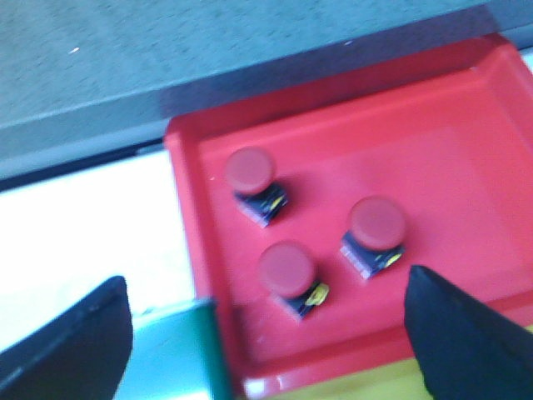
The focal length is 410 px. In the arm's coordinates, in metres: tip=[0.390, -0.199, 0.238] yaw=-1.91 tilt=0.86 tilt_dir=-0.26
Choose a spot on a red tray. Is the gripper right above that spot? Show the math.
Red tray: pixel (428, 129)
Going straight down, the gripper lands at: (301, 367)
Offset right in the picture ≈ 0.127 m
Offset up in the picture ≈ 0.197 m
Picture right, in the arm's axes = (cos(yaw), sin(yaw)) = (cos(-1.91), sin(-1.91)) = (-0.333, -0.943)
Picture up, in the arm's axes = (-sin(yaw), cos(yaw)) = (0.943, -0.333)
Move = offset right × picture right + offset up × picture up = 0.127 × (-0.333, -0.943) + 0.197 × (0.943, -0.333) = (0.143, -0.185) m
Target = tip + move = (0.390, -0.199) + (0.143, -0.185) = (0.533, -0.384) m
Length of the move = √(0.143² + (-0.185)²) = 0.234 m
Lined up (within 0.02 m)? 0.234 ≥ 0.02, so no
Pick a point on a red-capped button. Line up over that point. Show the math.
Red-capped button: pixel (251, 168)
Going straight down, the gripper lands at: (301, 367)
Offset right in the picture ≈ -0.026 m
Offset up in the picture ≈ 0.125 m
Picture right, in the arm's axes = (cos(yaw), sin(yaw)) = (cos(-1.91), sin(-1.91)) = (-0.333, -0.943)
Picture up, in the arm's axes = (-sin(yaw), cos(yaw)) = (0.943, -0.333)
Move = offset right × picture right + offset up × picture up = -0.026 × (-0.333, -0.943) + 0.125 × (0.943, -0.333) = (0.127, -0.017) m
Target = tip + move = (0.390, -0.199) + (0.127, -0.017) = (0.517, -0.216) m
Length of the move = √(0.127² + (-0.017)²) = 0.128 m
Lined up before the move (within 0.02 m)? 0.128 ≥ 0.02, so no
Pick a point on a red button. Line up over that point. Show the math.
Red button: pixel (287, 270)
Going straight down, the gripper lands at: (301, 367)
Offset right in the picture ≈ -0.003 m
Offset up in the picture ≈ 0.052 m
Picture right, in the arm's axes = (cos(yaw), sin(yaw)) = (cos(-1.91), sin(-1.91)) = (-0.333, -0.943)
Picture up, in the arm's axes = (-sin(yaw), cos(yaw)) = (0.943, -0.333)
Move = offset right × picture right + offset up × picture up = -0.003 × (-0.333, -0.943) + 0.052 × (0.943, -0.333) = (0.050, -0.014) m
Target = tip + move = (0.390, -0.199) + (0.050, -0.014) = (0.440, -0.213) m
Length of the move = √(0.050² + (-0.014)²) = 0.052 m
Lined up before the move (within 0.02 m)? 0.052 ≥ 0.02, so no
